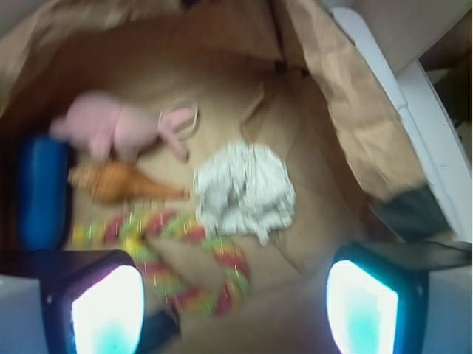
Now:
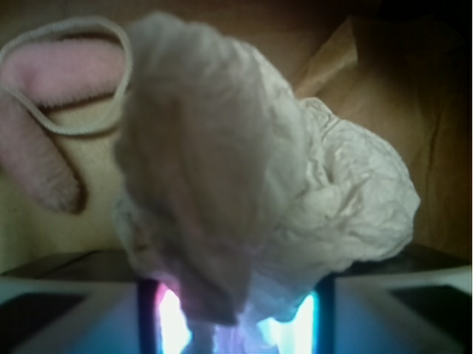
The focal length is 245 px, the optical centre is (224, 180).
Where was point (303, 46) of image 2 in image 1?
[250, 91]
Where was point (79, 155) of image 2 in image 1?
[185, 143]
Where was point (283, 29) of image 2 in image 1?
[242, 88]
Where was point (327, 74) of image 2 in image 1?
[259, 99]
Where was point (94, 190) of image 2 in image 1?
[191, 153]
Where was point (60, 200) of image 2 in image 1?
[184, 154]
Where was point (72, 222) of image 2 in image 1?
[186, 164]
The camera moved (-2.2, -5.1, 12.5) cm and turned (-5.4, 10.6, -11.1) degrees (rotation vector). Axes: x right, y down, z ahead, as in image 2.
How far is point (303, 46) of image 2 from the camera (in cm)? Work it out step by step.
Match in image 1: (250, 91)
Lens distortion: too large to triangulate
Depth: about 6.9 cm
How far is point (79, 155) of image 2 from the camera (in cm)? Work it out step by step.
Match in image 1: (185, 143)
Lens distortion: small
Corrected for the turn = (185, 143) rotated by (5.4, -10.6, 11.1) degrees = (146, 105)
Disparity in x = 146 - 79 = 67 px
Pixels from centre = 146 - 224 = -78 px
Depth = (focal length * move right - pixels from centre * move ahead) / disparity = (245 * (-2.2) - (-78) * 12.5) / 67 = (-539 - (-975)) / 67 = 436 / 67 = 6.5 cm
